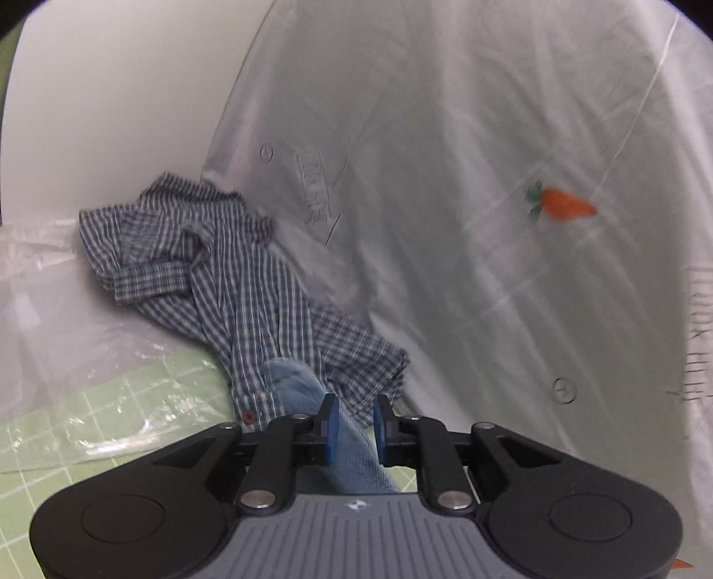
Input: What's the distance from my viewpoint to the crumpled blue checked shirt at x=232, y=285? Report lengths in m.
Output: 0.34 meters.
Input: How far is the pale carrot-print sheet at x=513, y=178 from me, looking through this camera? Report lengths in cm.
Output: 26 centimeters.
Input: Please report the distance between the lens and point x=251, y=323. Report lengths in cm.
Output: 33 centimeters.
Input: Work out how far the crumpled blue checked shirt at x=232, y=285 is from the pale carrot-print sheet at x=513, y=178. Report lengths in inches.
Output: 12 inches.
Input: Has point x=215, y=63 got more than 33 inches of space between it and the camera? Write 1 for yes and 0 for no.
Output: 0
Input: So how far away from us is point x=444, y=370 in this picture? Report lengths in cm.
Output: 36 centimeters.
